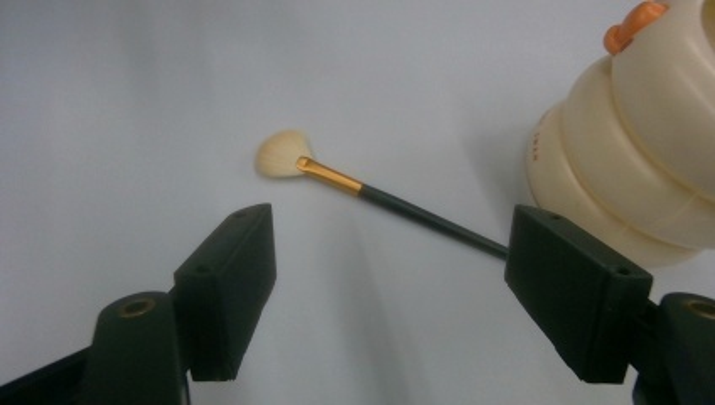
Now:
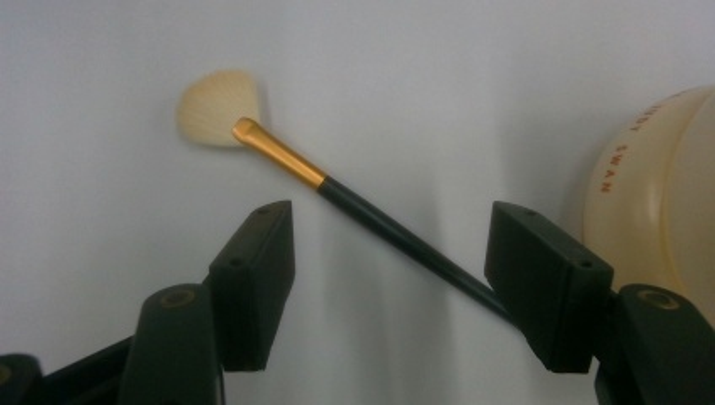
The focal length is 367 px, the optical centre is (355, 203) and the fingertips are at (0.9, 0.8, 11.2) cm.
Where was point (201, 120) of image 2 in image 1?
[274, 161]
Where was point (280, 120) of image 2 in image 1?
[326, 155]
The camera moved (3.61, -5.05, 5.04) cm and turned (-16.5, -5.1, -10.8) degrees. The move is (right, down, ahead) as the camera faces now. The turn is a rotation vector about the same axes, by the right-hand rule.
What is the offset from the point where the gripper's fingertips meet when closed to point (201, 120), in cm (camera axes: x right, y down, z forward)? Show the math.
Match in image 1: (274, 161)
Lens distortion: small
Corrected for the turn = (274, 161) rotated by (16.5, 5.1, 10.8) degrees = (323, 36)
Shift in x = 323 − 201 = 122 px
Pixels from centre = 323 − 355 = -32 px
Depth = (focal length × move right − pixels from centre × move ahead) ÷ shift = (367 × 3.61 − (-32) × 5.04) ÷ 122 = (1324.87 − (-161.28)) ÷ 122 = 1486.15 ÷ 122 = 12.2 cm
Right of the camera = (x − centre x) × depth ÷ focal length = (201 − 355) × 12.2 ÷ 367 = -5.1 cm
Down from the camera = (y − centre y) × depth ÷ focal length = (120 − 203) × 12.2 ÷ 367 = -2.8 cm
From the fingertips = (right, down, depth) − fingertips = (-5.1, -2.8, 12.2) − (0.9, 0.8, 11.2) = (-6.0, -3.6, 1.0) cm
If I closed now, would that point be between the fingertips? no
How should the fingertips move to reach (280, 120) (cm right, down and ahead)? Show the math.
Match in image 1: (326, 155)
Lens distortion: small
Corrected for the turn = (326, 155) rotated by (16.5, 5.1, 10.8) degrees = (379, 39)
Shift in x = 379 − 280 = 99 px
Pixels from centre = 379 − 355 = 24 px
Depth = (focal length × move right − pixels from centre × move ahead) ÷ shift = (367 × 3.61 − 24 × 5.04) ÷ 99 = (1324.87 − 120.96) ÷ 99 = 1203.91 ÷ 99 = 12.2 cm
Right of the camera = (x − centre x) × depth ÷ focal length = (280 − 355) × 12.2 ÷ 367 = -2.5 cm
Down from the camera = (y − centre y) × depth ÷ focal length = (120 − 203) × 12.2 ÷ 367 = -2.8 cm
From the fingertips = (right, down, depth) − fingertips = (-2.5, -2.8, 12.2) − (0.9, 0.8, 11.2) = (-3.4, -3.6, 1.0) cm
If I closed now, would that point be between the fingertips? no
